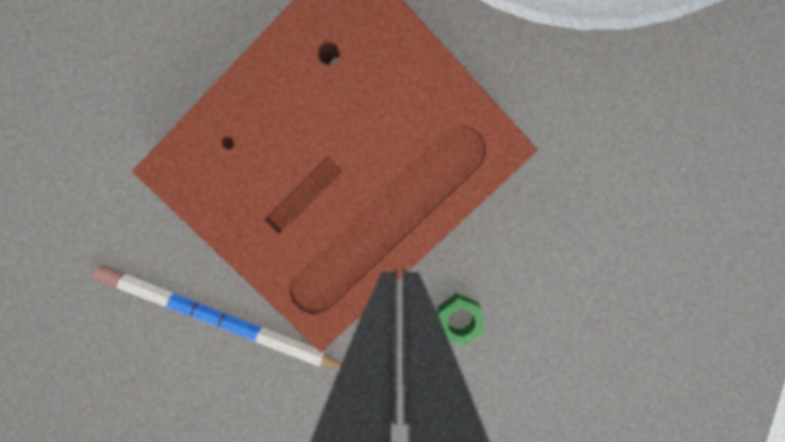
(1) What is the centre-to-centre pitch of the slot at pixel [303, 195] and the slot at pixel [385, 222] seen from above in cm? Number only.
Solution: 3.3
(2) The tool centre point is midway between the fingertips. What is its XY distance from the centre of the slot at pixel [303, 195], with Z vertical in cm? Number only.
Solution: 3.7
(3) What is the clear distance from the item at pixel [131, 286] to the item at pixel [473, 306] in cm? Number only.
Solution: 4.6
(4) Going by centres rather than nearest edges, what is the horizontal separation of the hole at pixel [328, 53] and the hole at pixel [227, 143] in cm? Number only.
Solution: 5.0
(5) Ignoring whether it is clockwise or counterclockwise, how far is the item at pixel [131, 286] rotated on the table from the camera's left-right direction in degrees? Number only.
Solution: 22
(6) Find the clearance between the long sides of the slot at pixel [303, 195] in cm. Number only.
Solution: 0.8
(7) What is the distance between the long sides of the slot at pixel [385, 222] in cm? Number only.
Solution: 1.9
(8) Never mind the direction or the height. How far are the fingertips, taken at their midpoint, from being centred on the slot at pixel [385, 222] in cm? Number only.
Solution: 0.5
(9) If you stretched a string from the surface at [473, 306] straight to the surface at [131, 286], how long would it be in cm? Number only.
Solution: 15.2
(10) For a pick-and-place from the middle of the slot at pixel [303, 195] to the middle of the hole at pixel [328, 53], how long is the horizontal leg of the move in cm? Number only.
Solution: 5.3
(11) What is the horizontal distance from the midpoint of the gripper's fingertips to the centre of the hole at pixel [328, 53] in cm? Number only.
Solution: 6.6
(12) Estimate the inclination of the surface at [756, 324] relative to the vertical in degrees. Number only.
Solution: 90
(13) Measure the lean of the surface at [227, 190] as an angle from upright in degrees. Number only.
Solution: 90
